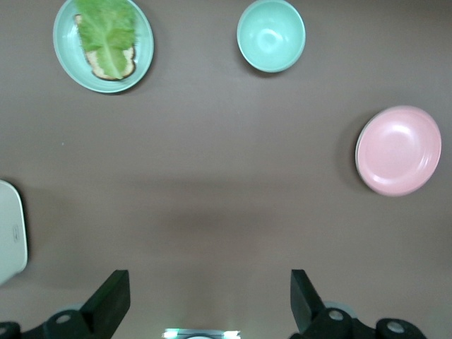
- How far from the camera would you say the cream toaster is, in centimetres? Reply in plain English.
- Close to 61.0 centimetres.
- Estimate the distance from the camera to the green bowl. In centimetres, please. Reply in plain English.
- Its depth is about 57.2 centimetres.
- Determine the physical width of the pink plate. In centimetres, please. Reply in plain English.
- I'd estimate 20.3 centimetres.
